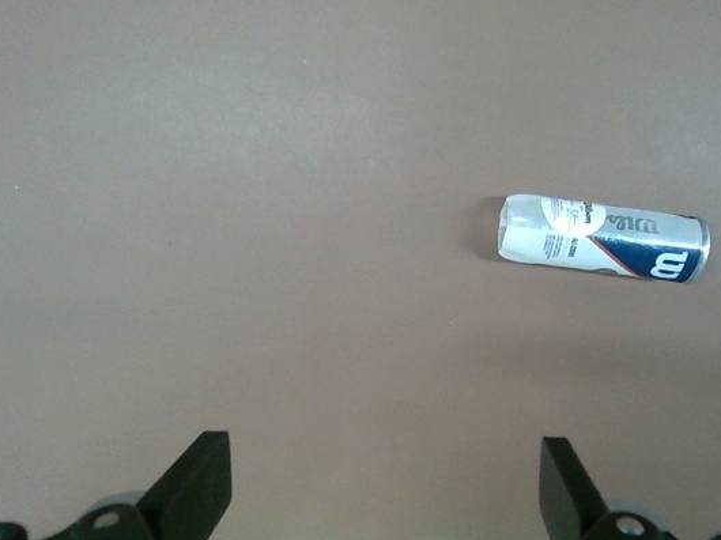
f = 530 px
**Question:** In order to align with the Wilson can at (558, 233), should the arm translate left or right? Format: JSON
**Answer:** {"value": "right"}

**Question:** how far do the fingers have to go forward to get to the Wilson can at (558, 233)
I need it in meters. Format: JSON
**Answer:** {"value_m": 0.394}

